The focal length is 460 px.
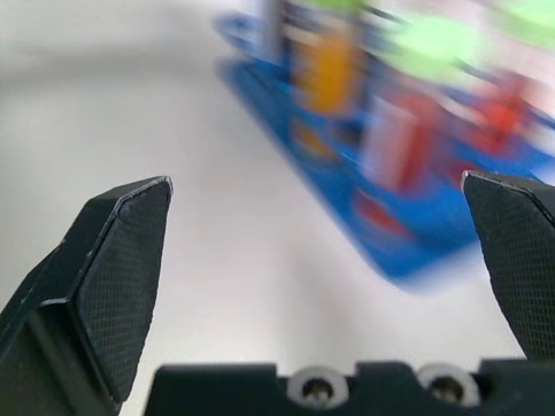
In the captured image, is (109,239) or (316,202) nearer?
(109,239)

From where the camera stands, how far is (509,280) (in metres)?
0.09

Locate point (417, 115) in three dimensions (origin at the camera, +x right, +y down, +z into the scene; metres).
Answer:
(0.054, -0.036, 0.172)

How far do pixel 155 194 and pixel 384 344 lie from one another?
135 mm

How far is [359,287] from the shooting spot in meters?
0.21

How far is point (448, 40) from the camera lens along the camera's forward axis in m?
0.15

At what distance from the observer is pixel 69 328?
6.2 centimetres

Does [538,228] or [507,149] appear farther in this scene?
[507,149]

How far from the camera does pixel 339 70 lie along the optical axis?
21.8cm

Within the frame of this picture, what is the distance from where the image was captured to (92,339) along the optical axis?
0.213ft

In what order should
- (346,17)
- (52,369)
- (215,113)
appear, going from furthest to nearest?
1. (215,113)
2. (346,17)
3. (52,369)

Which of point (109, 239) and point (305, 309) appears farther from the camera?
point (305, 309)

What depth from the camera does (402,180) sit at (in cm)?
19.3

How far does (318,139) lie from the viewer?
23.9 centimetres

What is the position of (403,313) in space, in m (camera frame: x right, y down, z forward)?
(0.057, 0.047, 0.206)

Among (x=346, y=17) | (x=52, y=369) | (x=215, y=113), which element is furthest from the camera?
(x=215, y=113)

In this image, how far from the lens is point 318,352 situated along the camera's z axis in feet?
0.62

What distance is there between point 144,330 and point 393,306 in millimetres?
147

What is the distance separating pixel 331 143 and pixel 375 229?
0.05 meters

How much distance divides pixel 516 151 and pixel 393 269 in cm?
8.6

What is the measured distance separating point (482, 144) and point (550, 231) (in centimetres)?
15.8

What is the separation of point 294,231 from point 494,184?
6.08 inches

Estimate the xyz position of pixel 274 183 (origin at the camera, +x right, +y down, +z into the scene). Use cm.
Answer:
(-0.2, -1.5, 26.8)
